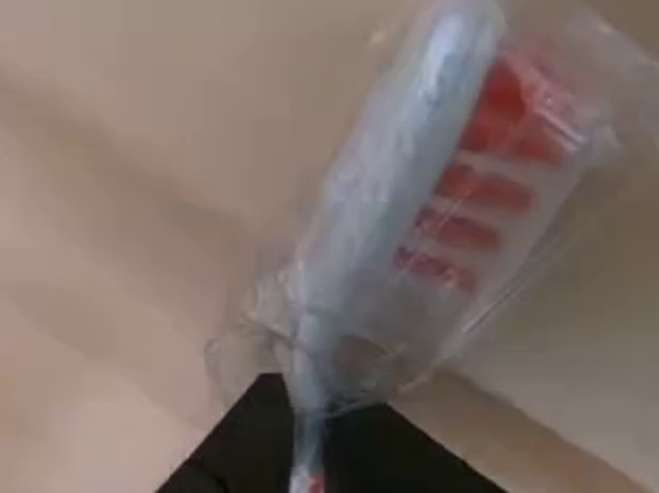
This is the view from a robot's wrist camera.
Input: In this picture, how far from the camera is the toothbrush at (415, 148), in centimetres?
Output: 8.1 centimetres
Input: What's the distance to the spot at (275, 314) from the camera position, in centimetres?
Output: 10.2 centimetres
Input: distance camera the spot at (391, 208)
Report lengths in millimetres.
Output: 86 millimetres
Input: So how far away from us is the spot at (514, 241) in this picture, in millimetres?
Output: 85 millimetres
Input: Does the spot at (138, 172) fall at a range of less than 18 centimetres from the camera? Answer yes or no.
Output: yes
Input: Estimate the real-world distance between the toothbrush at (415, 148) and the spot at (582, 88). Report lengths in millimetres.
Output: 18 millimetres
